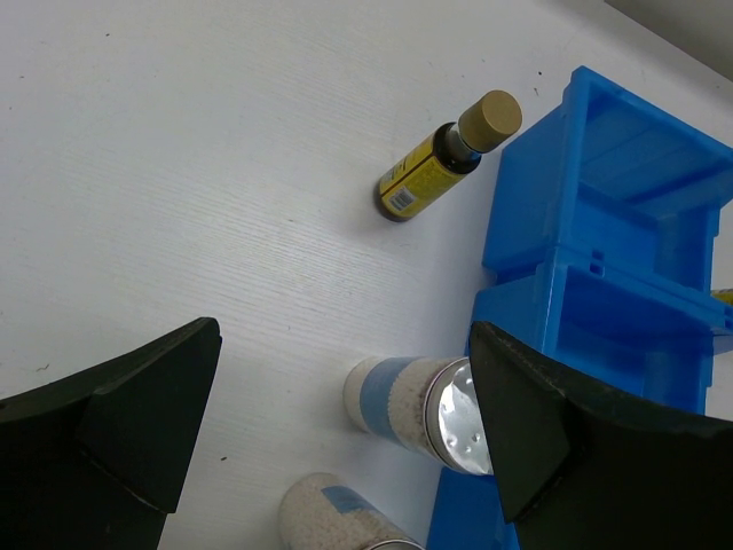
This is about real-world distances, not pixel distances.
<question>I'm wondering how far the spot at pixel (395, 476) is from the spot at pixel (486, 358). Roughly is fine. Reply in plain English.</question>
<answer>It's about 0.26 m.</answer>
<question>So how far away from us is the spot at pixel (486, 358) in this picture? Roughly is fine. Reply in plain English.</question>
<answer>Looks like 0.13 m.</answer>
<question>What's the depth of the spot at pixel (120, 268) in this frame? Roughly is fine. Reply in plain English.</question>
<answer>It's about 0.32 m away.</answer>
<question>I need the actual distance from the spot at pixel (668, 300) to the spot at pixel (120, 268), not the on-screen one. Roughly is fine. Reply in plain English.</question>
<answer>Approximately 0.40 m.</answer>
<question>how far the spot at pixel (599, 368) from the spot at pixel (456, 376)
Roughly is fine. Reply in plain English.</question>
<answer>Around 0.29 m, point to point.</answer>
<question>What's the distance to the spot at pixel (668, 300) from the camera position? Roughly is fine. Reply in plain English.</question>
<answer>Its depth is about 0.33 m.</answer>
